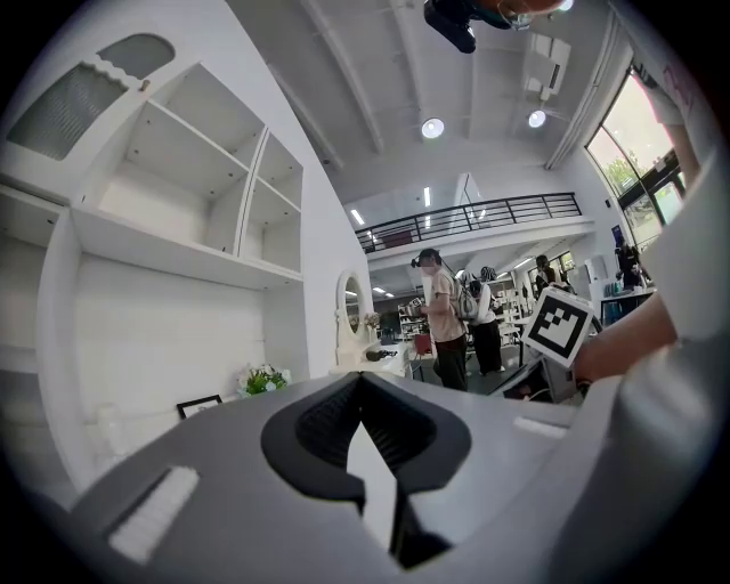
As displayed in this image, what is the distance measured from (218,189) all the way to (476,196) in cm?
631.3

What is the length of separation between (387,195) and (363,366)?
5521 millimetres

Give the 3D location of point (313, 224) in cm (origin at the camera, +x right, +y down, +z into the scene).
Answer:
(-38.3, -50.1, 123.0)

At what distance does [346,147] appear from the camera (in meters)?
4.272

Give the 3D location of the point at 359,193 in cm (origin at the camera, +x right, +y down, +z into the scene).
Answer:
(-12.2, -313.0, 513.1)

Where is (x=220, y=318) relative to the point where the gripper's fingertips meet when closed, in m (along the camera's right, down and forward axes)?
(-0.523, 0.051, 0.402)

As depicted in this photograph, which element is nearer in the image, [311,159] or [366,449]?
[366,449]

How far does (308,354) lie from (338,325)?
0.761m

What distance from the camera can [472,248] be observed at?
3.950 meters

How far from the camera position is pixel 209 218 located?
0.483 metres

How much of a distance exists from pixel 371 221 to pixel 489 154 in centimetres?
458.8

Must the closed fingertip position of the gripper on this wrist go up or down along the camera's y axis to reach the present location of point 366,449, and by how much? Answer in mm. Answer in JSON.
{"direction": "down", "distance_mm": 387}

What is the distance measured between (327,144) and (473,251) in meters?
5.038

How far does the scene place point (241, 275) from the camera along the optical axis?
485 millimetres

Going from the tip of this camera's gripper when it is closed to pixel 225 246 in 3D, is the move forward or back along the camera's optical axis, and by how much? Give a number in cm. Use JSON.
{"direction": "forward", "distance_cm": 29.1}

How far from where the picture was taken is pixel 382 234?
15.587ft

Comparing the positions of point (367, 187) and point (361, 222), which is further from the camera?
point (361, 222)

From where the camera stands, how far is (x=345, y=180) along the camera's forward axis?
4962 mm

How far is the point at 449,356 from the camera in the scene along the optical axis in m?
1.441

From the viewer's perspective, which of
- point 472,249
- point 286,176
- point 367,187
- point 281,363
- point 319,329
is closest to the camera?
point 281,363

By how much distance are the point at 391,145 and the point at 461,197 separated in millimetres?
2921

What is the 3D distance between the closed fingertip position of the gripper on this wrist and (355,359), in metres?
1.220

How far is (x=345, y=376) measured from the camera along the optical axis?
0.097m

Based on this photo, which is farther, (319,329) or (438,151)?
(438,151)

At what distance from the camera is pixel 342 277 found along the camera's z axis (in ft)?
5.085

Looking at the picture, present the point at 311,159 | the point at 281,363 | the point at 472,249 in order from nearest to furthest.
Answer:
the point at 281,363, the point at 311,159, the point at 472,249

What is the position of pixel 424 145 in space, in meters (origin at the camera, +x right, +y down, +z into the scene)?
(1.846, -4.370, 4.126)
